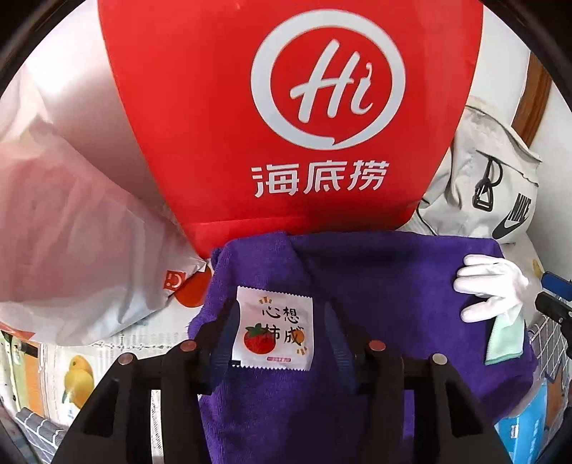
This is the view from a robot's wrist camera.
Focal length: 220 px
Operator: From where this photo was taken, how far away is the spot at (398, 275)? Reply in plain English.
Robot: I'd estimate 19.2 centimetres.
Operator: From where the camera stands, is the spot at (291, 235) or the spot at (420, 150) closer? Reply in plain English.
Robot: That would be the spot at (420, 150).
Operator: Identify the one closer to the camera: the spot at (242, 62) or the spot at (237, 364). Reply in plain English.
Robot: Looks like the spot at (242, 62).
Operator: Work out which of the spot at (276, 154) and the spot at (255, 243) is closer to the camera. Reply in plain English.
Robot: The spot at (276, 154), by the look of it.
